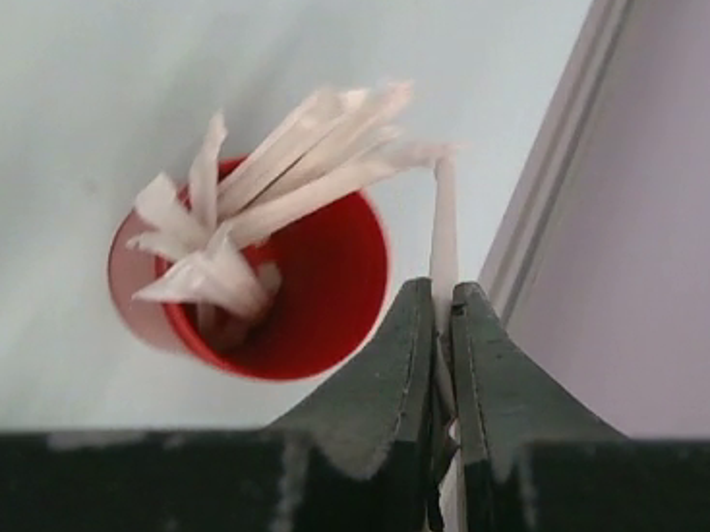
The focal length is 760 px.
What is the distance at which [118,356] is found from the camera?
1.539 ft

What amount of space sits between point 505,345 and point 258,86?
1.409 feet

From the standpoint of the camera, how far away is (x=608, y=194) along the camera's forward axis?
0.61m

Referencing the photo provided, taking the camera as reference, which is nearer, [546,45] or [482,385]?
[482,385]

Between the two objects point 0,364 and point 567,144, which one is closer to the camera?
point 0,364

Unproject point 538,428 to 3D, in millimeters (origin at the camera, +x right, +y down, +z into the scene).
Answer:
(19, 17, 77)

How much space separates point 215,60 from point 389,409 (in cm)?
44.4

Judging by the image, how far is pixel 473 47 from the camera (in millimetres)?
579

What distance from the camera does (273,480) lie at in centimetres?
3.5

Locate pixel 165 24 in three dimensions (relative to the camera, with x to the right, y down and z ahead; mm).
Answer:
(-118, -152, 479)

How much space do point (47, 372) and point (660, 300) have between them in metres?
0.39

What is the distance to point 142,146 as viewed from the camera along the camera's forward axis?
474 millimetres

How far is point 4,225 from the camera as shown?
443 mm

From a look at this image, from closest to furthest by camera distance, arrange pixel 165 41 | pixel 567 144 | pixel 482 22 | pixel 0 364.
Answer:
pixel 0 364 → pixel 165 41 → pixel 482 22 → pixel 567 144

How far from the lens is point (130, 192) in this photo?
0.47 m

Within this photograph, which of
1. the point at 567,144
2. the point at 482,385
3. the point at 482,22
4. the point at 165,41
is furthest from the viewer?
the point at 567,144

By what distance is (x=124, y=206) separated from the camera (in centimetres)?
46.9

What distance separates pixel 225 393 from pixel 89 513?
1.545 ft

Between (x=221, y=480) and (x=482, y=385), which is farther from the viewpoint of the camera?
(x=482, y=385)

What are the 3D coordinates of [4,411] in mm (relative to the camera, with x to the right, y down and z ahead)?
(-189, 78, 444)

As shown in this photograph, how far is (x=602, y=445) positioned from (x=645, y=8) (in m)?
0.76

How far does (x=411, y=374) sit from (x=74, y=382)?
1.320 ft

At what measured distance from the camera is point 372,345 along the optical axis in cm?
10.7
